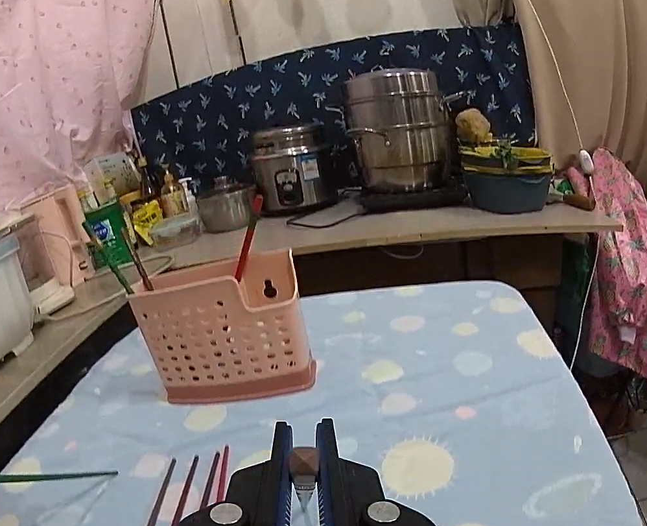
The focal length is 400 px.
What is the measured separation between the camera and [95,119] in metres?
1.179

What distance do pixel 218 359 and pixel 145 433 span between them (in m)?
0.124

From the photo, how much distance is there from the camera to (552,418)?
0.308 metres

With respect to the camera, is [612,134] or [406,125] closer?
[406,125]

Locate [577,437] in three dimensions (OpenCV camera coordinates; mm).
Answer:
(228, 141, 279)

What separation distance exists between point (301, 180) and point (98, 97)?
788 millimetres

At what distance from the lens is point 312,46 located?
1337 millimetres

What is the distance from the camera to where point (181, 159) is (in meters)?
1.457

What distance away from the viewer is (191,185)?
1.498 m

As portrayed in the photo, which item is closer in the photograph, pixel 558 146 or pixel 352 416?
pixel 352 416

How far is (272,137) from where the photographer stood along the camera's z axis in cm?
111.7

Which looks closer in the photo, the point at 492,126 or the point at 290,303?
the point at 290,303

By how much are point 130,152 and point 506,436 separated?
157.4 centimetres

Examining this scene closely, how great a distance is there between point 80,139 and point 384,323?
1.197 metres

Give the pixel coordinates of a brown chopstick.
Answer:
(303, 463)

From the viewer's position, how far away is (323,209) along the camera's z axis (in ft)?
3.896

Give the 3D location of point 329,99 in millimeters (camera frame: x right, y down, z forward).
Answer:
(25, -560, 1294)

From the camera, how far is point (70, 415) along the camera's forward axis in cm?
44.6
